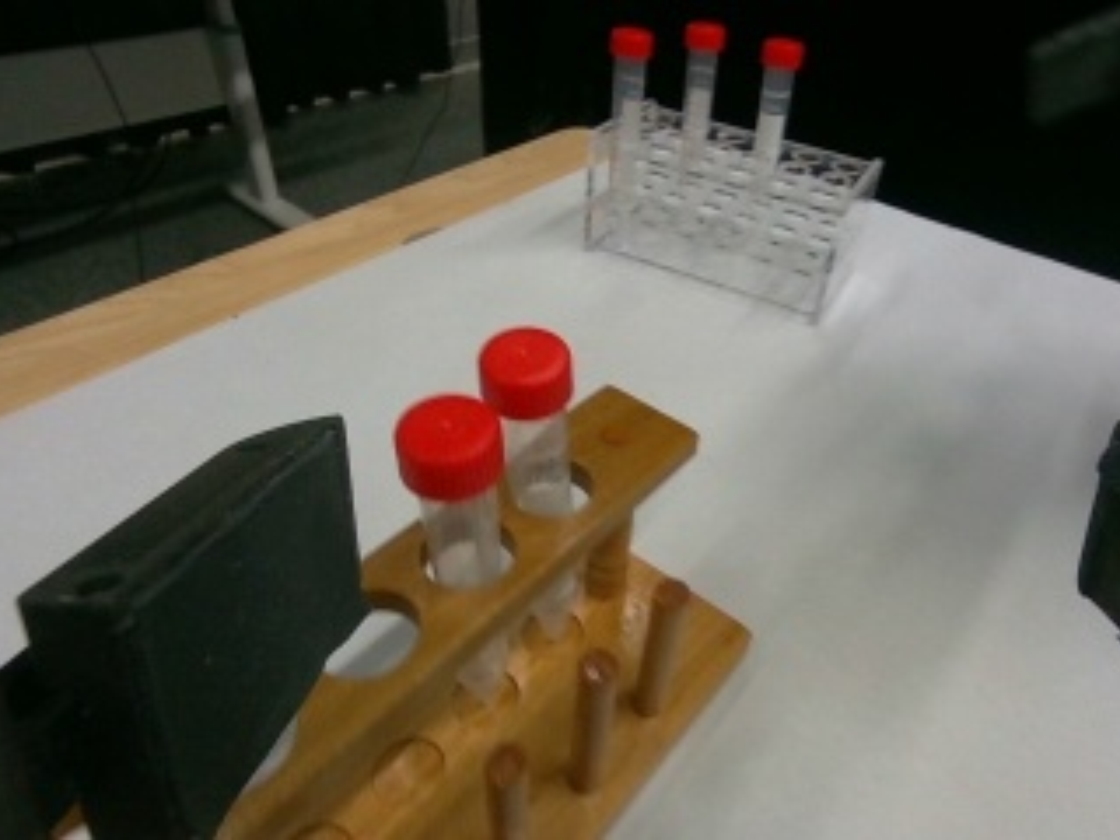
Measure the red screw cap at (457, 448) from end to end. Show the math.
Physical size ≈ 2.0 cm
Opposite edges: (397, 448), (502, 448)
Size in the image = 502 − 397 = 105 px
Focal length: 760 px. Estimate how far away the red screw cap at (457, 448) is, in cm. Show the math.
Depth = focal length × physical size / size in the image = 760 × 2.0 / 105 = 14.5 cm
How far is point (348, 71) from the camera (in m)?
2.254
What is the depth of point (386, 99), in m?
2.384
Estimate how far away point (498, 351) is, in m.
0.168
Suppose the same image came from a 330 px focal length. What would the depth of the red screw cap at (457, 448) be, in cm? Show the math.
Depth = focal length × physical size / size in the image = 330 × 2.0 / 105 = 6.3 cm
